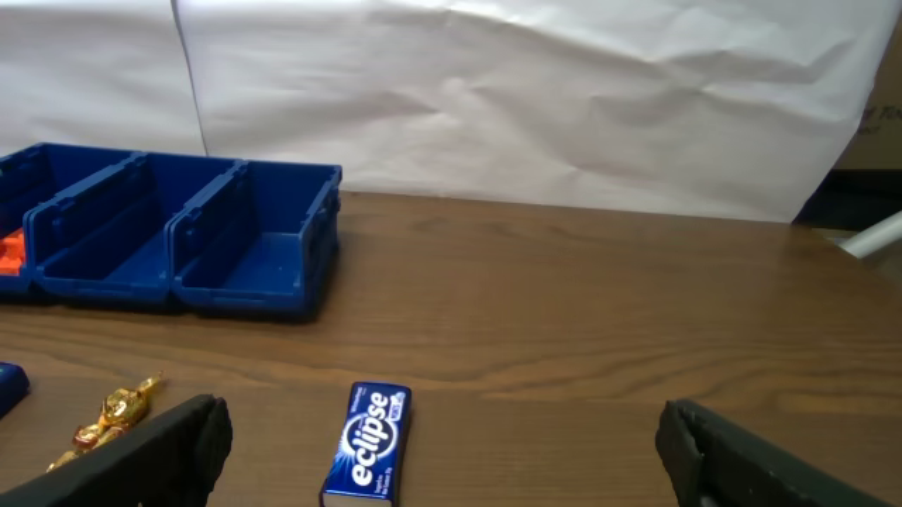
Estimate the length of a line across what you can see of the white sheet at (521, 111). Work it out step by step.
True size ≈ 81.1 cm
Endpoints: (199, 111), (863, 111)
Apparent size = 863 − 199 = 664 px
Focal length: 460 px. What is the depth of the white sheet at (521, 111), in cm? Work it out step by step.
Depth = focal length × true size / apparent size = 460 × 81.1 / 664 = 56.2 cm
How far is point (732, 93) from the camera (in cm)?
54.7
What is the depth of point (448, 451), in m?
0.280
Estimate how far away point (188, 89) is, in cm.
55.6
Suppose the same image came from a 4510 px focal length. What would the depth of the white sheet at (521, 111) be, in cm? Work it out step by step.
Depth = focal length × true size / apparent size = 4510 × 81.1 / 664 = 550.8 cm
